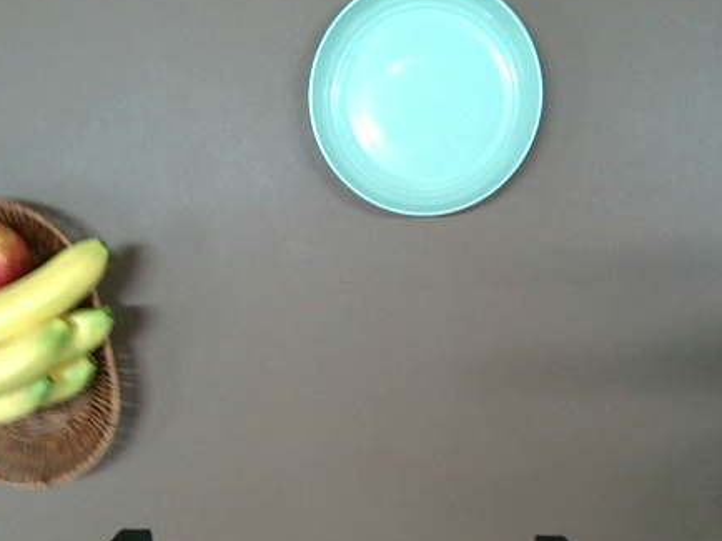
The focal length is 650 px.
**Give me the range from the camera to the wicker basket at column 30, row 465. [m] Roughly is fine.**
0.63 meters

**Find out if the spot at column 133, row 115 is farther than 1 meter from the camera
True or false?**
False

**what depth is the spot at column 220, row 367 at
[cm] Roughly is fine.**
62 centimeters

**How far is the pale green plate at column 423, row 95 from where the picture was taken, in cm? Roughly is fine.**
58 centimeters

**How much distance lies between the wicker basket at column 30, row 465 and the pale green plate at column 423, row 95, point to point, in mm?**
516 millimeters

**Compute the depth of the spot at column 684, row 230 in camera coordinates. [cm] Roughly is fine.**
58 centimeters

